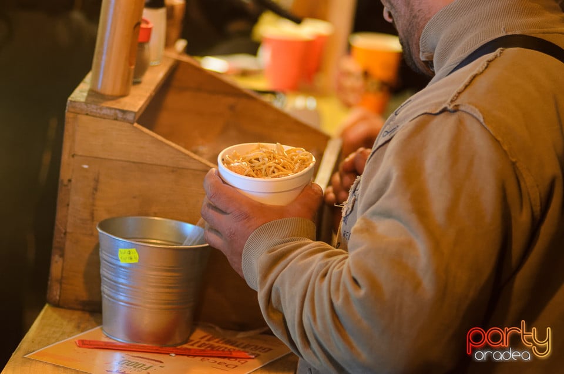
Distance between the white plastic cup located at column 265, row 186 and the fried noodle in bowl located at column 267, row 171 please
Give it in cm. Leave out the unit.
5

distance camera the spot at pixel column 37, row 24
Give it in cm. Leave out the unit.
187

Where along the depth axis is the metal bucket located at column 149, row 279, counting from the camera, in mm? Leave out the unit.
1253

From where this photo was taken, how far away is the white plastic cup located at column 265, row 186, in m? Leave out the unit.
1.14

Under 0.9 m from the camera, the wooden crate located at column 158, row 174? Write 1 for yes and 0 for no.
0

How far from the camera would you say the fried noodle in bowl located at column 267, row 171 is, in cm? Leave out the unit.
119

